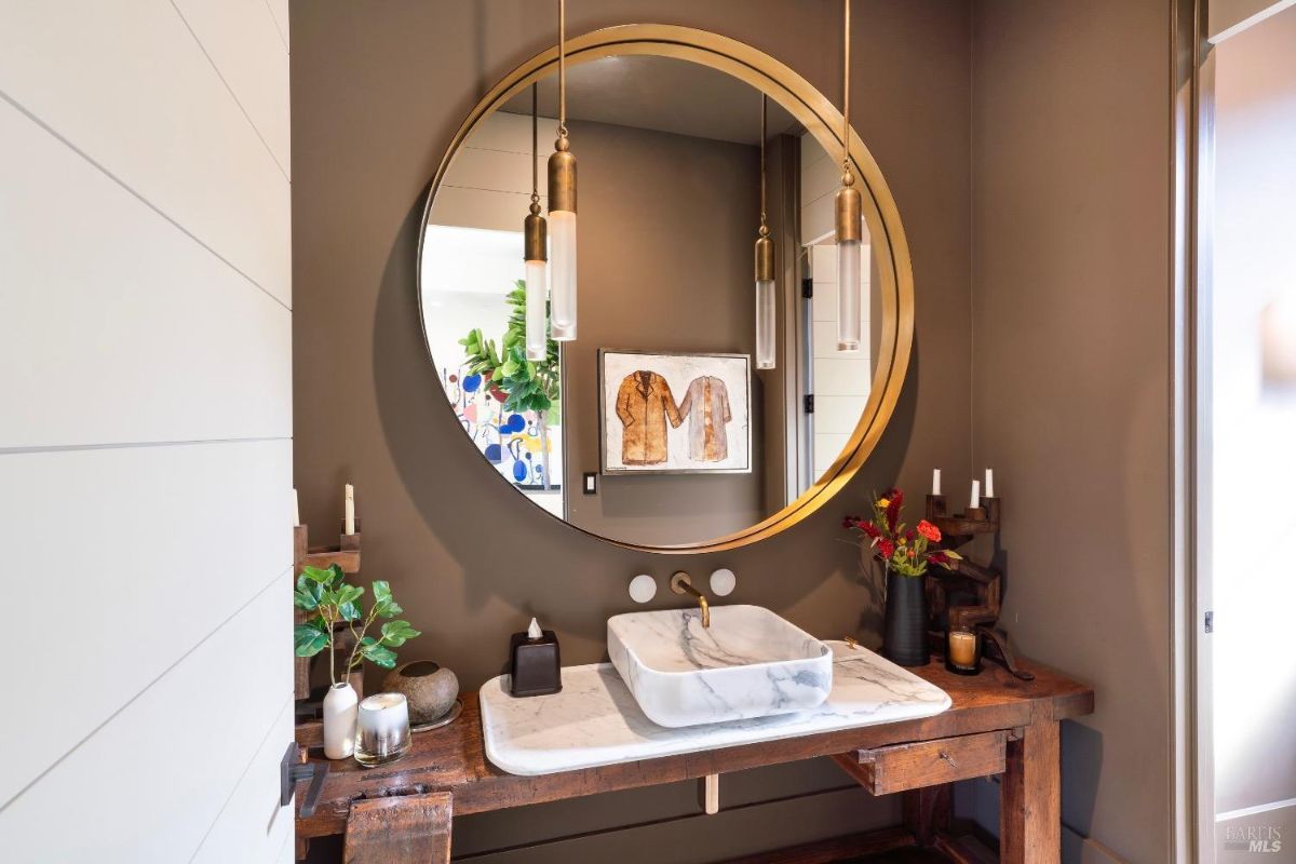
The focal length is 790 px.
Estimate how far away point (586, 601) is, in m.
1.545
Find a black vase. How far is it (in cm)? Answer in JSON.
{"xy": [905, 619], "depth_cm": 158.7}
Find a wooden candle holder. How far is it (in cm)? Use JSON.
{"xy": [323, 563], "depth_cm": 130.8}
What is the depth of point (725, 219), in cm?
155.7
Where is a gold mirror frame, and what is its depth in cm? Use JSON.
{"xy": [828, 137], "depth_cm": 165.8}
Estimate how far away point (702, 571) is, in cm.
161.1
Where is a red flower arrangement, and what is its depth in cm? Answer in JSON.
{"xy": [900, 538], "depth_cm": 160.0}
